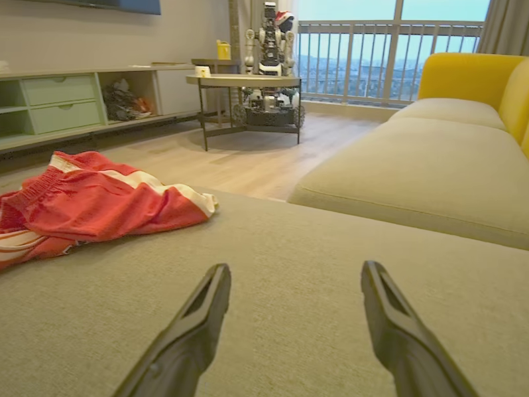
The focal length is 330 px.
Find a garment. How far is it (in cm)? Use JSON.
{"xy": [78, 208], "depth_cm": 38.1}
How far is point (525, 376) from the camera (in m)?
0.236
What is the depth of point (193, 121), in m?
3.198
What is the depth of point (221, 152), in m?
2.278
